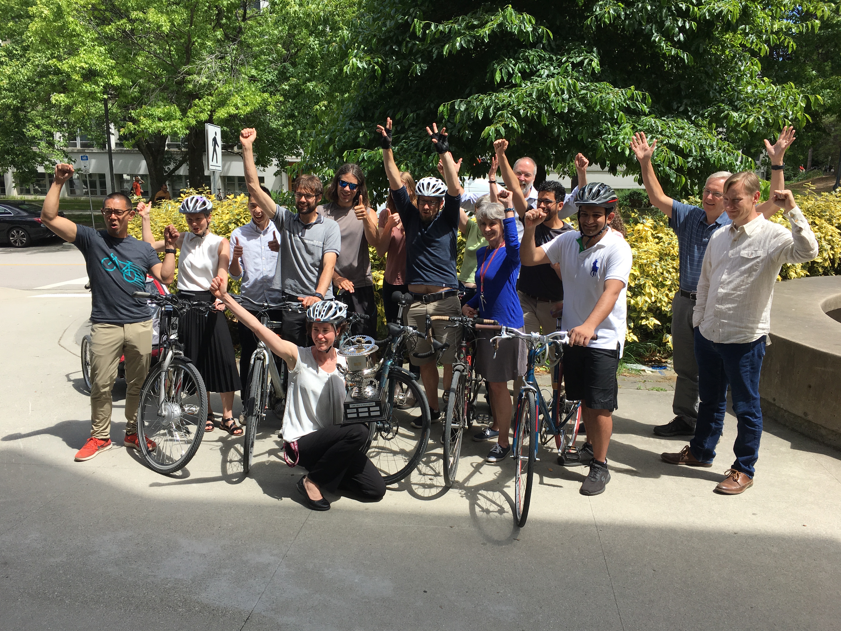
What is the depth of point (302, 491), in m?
3.848
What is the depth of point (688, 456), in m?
4.426
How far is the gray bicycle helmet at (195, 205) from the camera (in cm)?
477.3
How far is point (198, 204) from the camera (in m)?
4.698
